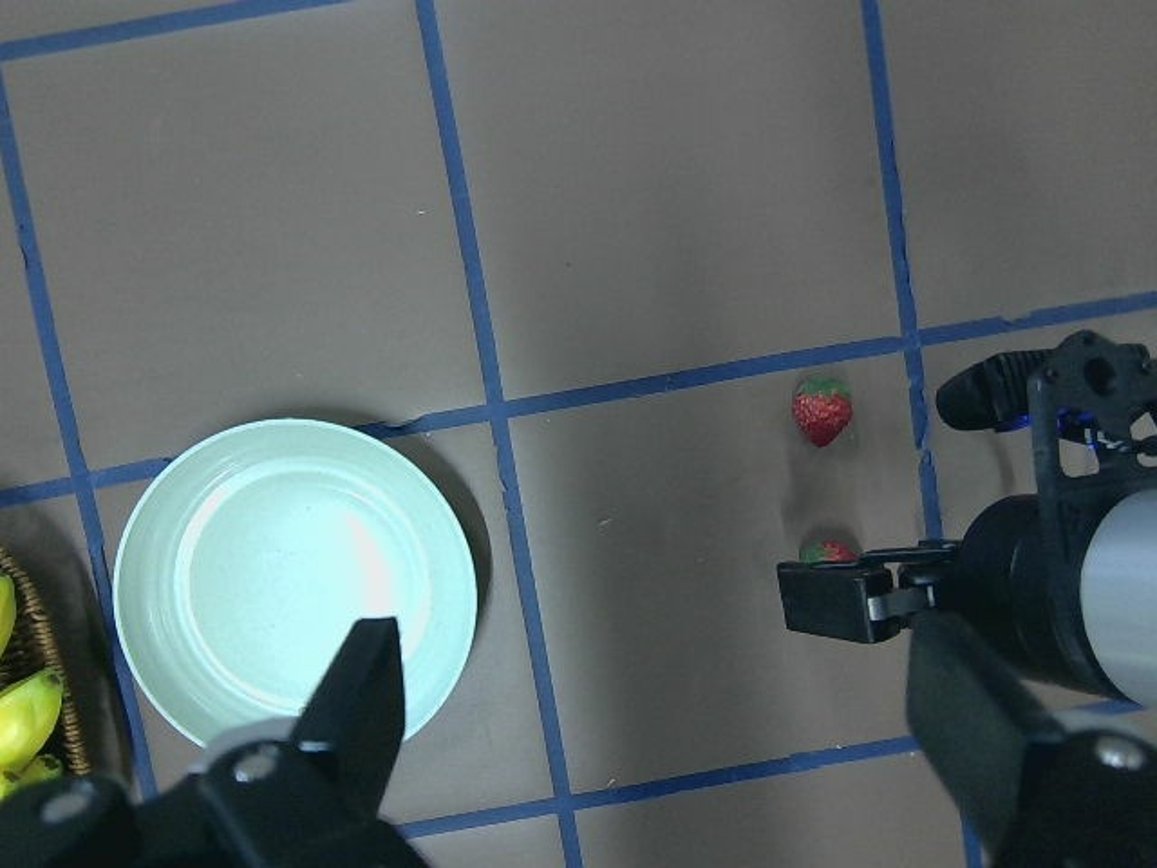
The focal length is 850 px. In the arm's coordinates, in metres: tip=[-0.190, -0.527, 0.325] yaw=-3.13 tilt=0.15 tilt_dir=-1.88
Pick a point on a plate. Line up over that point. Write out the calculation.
Plate: at (291, 528)
Where the gripper would land: (602, 463)
Gap right in the picture ≈ -0.170 m
Gap up in the picture ≈ -0.032 m
Picture right, in the arm's axes = (cos(yaw), sin(yaw)) = (cos(-3.13), sin(-3.13)) = (-1.000, -0.012)
Picture up, in the arm's axes = (-sin(yaw), cos(yaw)) = (0.012, -1.000)
Move = gap right · picture right + gap up · picture up = -0.170 · (-1.000, -0.012) + (-0.032) · (0.012, -1.000) = (0.170, 0.034) m
Target = tip + move = (-0.190, -0.527) + (0.170, 0.034) = (-0.020, -0.493) m
Distance to move = √(0.170² + 0.034²) = 0.173 m
Lined up before moving (within 0.02 m)? 0.173 ≥ 0.02, so no
